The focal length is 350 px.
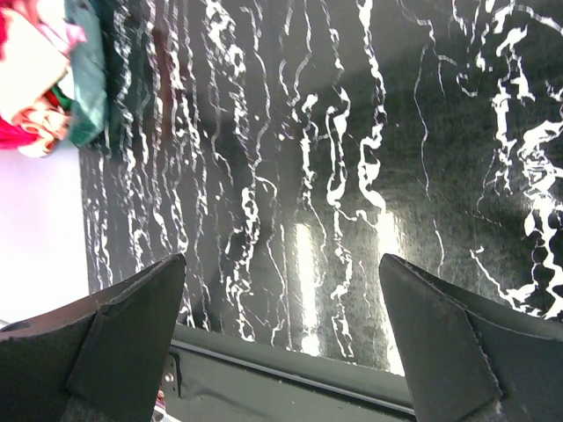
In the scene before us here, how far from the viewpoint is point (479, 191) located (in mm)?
281

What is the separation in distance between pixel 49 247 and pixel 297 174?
2.198ft

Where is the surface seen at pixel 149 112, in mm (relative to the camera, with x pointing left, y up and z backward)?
(232, 177, -590)

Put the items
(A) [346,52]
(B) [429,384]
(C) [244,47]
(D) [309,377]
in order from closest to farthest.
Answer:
(B) [429,384]
(A) [346,52]
(D) [309,377]
(C) [244,47]

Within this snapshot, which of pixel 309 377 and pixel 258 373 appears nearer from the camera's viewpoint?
pixel 309 377

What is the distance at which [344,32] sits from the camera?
13.85 inches

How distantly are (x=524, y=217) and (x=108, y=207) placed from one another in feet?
2.301

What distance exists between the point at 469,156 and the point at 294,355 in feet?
0.962

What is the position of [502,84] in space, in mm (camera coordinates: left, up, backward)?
(-171, 102, -268)

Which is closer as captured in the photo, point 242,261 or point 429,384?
point 429,384

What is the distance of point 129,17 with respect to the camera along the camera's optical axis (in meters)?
0.618

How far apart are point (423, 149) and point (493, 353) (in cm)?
26.7

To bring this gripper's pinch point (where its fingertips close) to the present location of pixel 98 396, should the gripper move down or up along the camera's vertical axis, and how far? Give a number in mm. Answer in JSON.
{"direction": "down", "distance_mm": 23}

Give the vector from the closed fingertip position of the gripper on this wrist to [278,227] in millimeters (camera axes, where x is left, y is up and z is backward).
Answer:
(6, 4, -270)

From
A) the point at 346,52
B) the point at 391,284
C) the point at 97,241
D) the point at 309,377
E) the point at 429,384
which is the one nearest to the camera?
the point at 429,384

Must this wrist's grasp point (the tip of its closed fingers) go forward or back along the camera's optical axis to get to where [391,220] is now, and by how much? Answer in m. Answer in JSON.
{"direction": "forward", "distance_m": 0.181}

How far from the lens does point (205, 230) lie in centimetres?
50.8

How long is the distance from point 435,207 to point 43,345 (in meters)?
0.301

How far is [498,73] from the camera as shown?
26.9cm

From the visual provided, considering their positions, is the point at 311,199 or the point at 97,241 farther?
the point at 97,241

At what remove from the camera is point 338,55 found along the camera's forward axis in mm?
358

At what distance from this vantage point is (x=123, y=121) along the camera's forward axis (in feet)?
2.130

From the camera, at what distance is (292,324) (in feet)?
1.353

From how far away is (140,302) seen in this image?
10.3 cm

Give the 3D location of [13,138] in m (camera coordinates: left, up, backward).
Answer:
(0.497, 0.140, -0.623)

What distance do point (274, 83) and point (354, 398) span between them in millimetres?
369

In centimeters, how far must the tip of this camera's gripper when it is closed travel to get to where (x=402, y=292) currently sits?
5.2
